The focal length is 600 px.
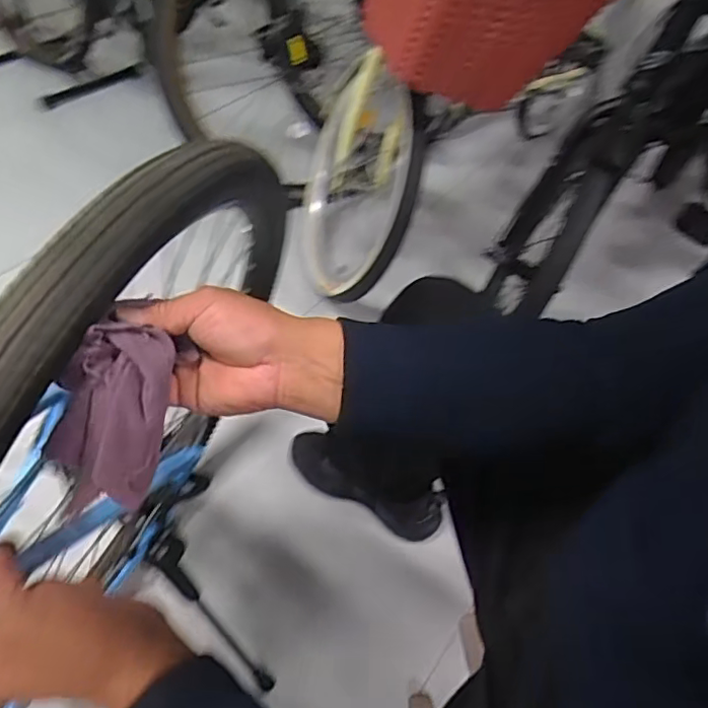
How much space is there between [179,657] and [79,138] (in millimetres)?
1850

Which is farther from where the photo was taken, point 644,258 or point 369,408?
point 644,258

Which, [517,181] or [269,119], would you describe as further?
[517,181]

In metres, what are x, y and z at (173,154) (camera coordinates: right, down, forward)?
(-0.135, -0.150, 0.453)

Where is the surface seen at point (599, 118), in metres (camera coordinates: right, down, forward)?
(0.374, -0.359, 0.937)

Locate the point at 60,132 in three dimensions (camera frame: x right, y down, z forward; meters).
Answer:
(-0.867, -0.653, 1.771)

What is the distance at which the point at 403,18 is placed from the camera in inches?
46.29

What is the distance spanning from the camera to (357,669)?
33.14 inches

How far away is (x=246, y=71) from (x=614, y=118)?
0.82 m

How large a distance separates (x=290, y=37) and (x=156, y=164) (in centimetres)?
110.6

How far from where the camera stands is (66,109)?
5.757ft

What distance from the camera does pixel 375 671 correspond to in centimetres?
84.0

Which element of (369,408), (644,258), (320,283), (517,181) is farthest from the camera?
(517,181)

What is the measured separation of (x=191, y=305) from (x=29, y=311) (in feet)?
0.32

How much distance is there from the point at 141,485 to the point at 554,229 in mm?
840

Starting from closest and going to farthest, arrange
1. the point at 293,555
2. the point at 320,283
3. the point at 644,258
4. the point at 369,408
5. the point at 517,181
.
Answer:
the point at 369,408 < the point at 293,555 < the point at 320,283 < the point at 644,258 < the point at 517,181

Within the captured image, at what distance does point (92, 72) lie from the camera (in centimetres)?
188.8

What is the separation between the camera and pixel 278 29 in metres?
1.38

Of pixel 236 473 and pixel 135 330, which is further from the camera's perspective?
pixel 236 473

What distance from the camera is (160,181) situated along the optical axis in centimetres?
43.1

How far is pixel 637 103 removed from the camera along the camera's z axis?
3.039 ft

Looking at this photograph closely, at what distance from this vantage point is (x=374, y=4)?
3.675ft

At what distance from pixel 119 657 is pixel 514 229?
0.94m
